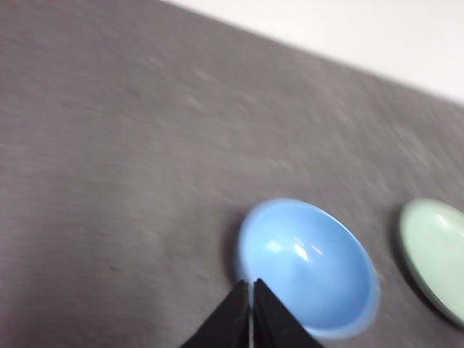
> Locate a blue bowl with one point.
(x=308, y=266)
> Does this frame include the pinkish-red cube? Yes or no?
No
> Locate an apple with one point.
No apple in view, so I can't say.
